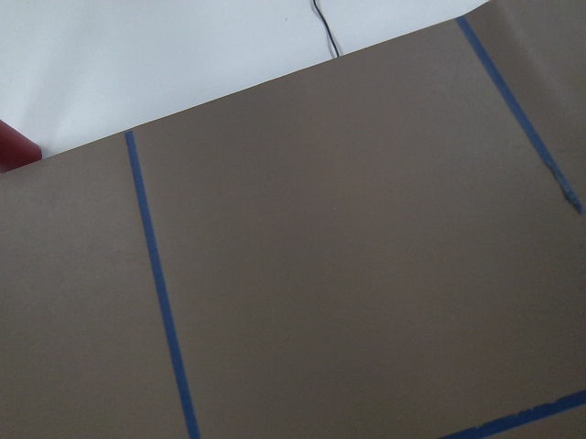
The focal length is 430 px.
the surface at <360, 213> z distance from camera	42.2 cm
the surface at <443, 70> / the surface at <275, 230> distance	25.1 cm
the surface at <521, 426> camera depth	34.7 cm
depth to the surface at <454, 133>	43.5 cm
